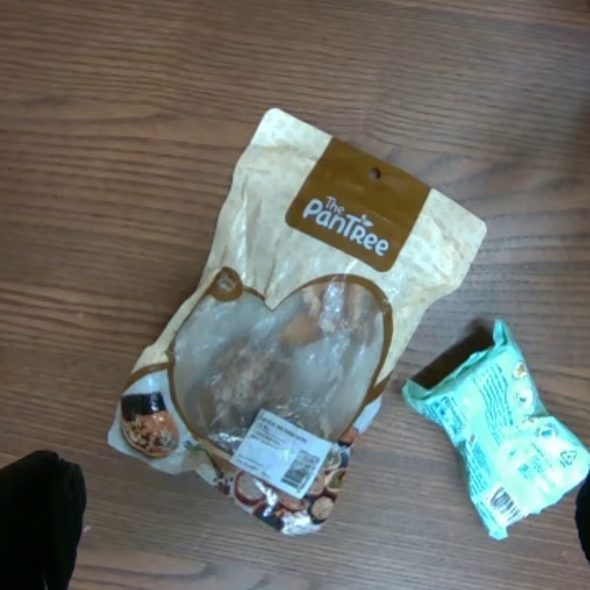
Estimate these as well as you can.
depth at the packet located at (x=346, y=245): 12.1 inches
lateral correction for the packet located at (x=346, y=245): right
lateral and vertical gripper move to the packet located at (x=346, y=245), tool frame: right: 0.5 inches / down: 1.4 inches
